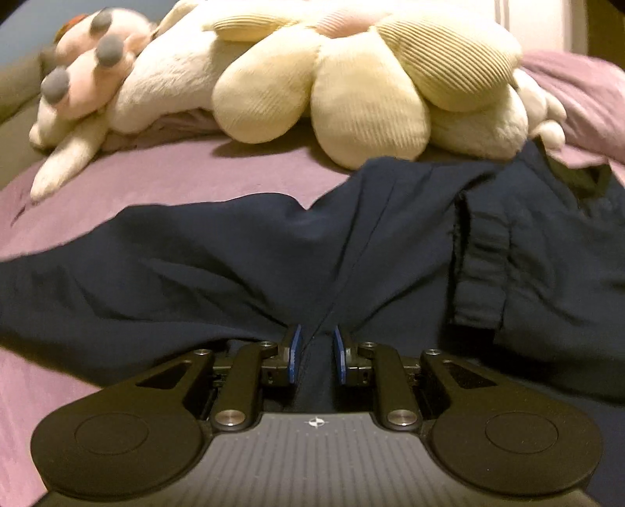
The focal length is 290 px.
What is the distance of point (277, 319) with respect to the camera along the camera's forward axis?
141 mm

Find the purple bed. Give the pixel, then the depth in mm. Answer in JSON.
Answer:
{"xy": [164, 179], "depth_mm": 379}

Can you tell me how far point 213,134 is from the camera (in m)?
0.532

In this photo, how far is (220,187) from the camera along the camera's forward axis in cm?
32.9

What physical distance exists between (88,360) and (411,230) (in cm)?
19.4

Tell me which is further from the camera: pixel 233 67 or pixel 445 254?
pixel 233 67

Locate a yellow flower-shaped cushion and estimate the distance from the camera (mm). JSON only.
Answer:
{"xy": [352, 86], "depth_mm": 295}

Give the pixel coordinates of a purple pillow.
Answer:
(578, 86)

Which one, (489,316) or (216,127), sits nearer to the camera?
(489,316)

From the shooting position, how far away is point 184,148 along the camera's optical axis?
1.619 feet

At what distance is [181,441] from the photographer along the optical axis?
4.5 cm

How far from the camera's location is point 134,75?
0.469 m

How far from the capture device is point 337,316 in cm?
14.0

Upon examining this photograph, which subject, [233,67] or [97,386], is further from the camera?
[233,67]

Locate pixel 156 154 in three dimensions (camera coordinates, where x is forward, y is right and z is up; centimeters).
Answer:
(50.3, -33.5, 23.2)

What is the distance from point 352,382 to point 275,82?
37.4 cm

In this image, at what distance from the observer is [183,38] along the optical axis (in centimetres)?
41.4

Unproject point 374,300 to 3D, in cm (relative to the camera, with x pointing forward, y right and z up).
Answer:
(14.2, 2.8, -1.7)

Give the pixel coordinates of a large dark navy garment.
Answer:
(242,257)

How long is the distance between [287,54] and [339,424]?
1.365 ft

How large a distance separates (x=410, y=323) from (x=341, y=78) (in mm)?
303
